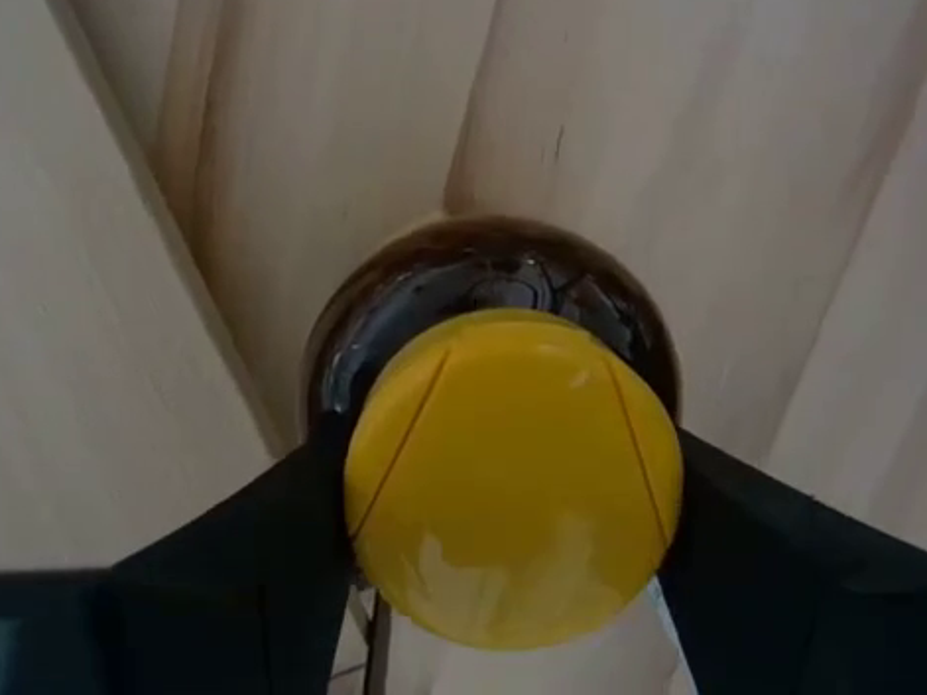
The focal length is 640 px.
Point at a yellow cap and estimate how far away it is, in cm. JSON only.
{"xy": [514, 465], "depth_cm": 8.3}
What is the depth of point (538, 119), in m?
0.20
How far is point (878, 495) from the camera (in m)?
0.24
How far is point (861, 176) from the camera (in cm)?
21.1
